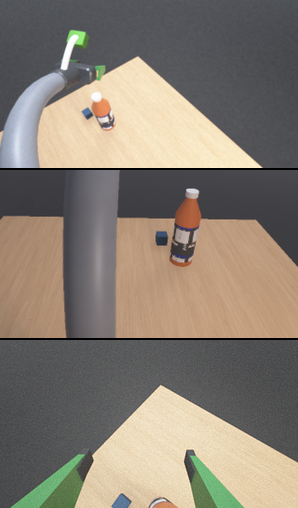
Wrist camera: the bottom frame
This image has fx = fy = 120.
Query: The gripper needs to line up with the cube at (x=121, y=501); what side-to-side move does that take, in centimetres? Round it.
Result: 6 to the left
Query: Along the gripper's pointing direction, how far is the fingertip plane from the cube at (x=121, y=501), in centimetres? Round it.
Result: 7
